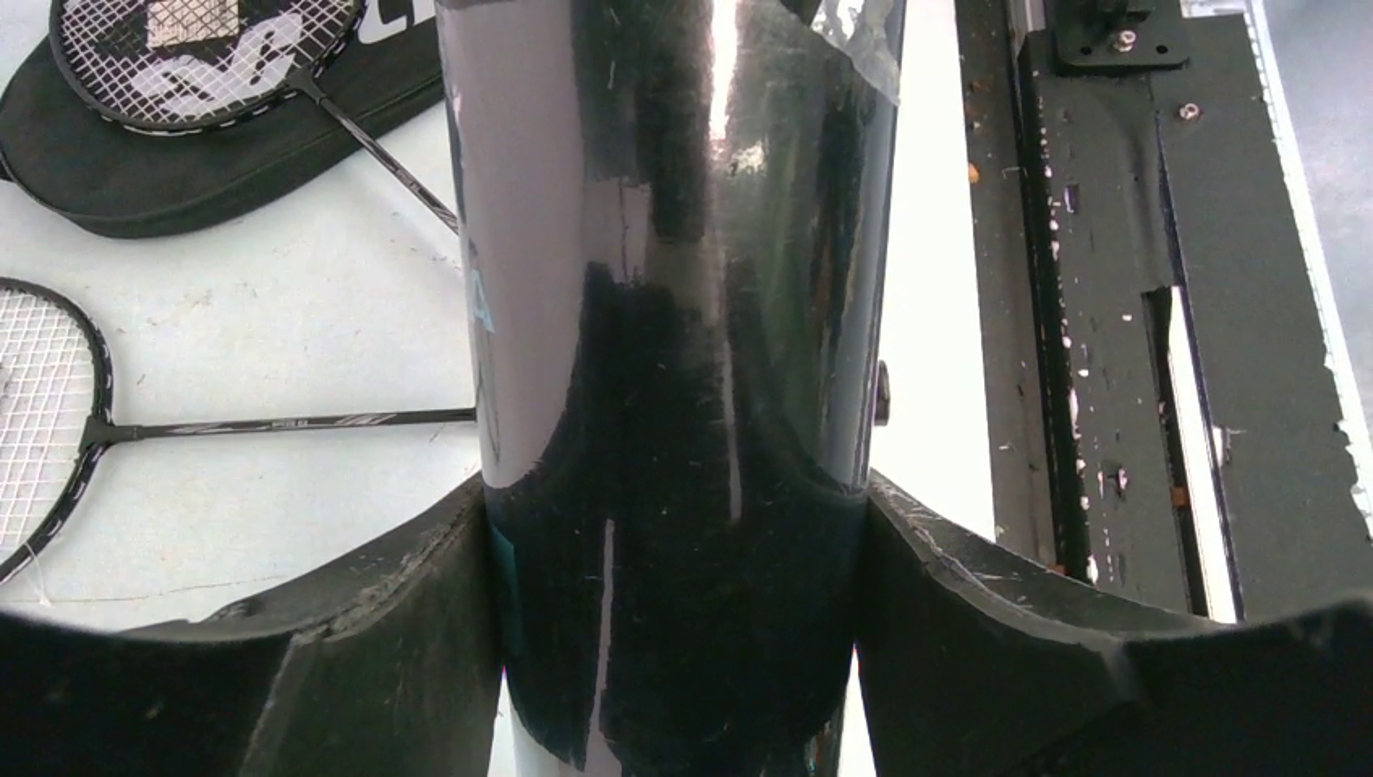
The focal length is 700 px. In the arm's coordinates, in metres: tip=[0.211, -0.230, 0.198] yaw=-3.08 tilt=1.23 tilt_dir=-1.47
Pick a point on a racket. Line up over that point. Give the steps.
Racket: at (59, 429)
Where the gripper would land: (683, 473)
Offset right in the picture ≈ -0.365 m
Offset up in the picture ≈ 0.077 m
Picture right, in the arm's axes = (cos(yaw), sin(yaw)) = (cos(-3.08), sin(-3.08)) = (-0.998, -0.062)
Picture up, in the arm's axes = (-sin(yaw), cos(yaw)) = (0.062, -0.998)
Move = offset right × picture right + offset up × picture up = -0.365 × (-0.998, -0.062) + 0.077 × (0.062, -0.998) = (0.369, -0.054) m
New position = tip + move = (0.211, -0.230) + (0.369, -0.054) = (0.580, -0.284) m
Distance to move = √(0.369² + (-0.054)²) = 0.373 m
Lined up before moving (within 0.02 m)? 0.373 ≥ 0.02, so no
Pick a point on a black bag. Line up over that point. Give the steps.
Black bag: at (135, 185)
Where the gripper would land: (683, 473)
Offset right in the picture ≈ -0.342 m
Offset up in the picture ≈ 0.219 m
Picture right, in the arm's axes = (cos(yaw), sin(yaw)) = (cos(-3.08), sin(-3.08)) = (-0.998, -0.062)
Picture up, in the arm's axes = (-sin(yaw), cos(yaw)) = (0.062, -0.998)
Move = offset right × picture right + offset up × picture up = -0.342 × (-0.998, -0.062) + 0.219 × (0.062, -0.998) = (0.355, -0.197) m
New position = tip + move = (0.211, -0.230) + (0.355, -0.197) = (0.566, -0.427) m
Distance to move = √(0.355² + (-0.197)²) = 0.406 m
Lined up before moving (within 0.02 m)? 0.406 ≥ 0.02, so no
